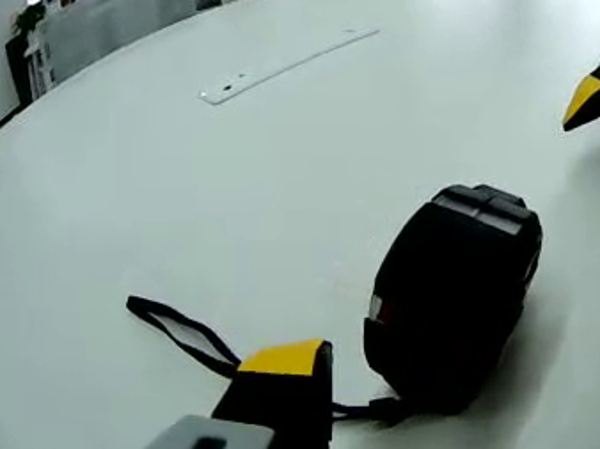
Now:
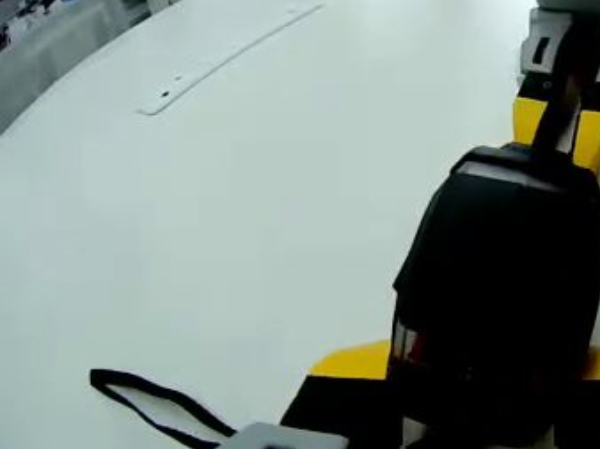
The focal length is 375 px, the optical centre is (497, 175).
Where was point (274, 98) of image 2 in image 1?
[326, 109]
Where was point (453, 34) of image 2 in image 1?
[493, 75]
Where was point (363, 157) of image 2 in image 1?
[392, 172]
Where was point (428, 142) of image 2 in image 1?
[448, 169]
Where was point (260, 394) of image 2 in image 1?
[269, 335]
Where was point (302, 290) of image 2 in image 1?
[322, 265]
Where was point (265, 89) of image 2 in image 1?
[320, 99]
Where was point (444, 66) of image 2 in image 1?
[478, 104]
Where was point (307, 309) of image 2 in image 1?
[323, 280]
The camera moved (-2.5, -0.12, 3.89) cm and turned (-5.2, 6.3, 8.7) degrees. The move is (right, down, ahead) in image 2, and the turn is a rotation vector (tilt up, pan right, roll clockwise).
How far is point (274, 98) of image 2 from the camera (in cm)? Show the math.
In image 1: (326, 109)
Lens distortion: too large to triangulate
Depth ≈ 26.0 cm
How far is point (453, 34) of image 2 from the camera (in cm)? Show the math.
In image 1: (493, 75)
Lens distortion: too large to triangulate
Depth ≈ 36.8 cm
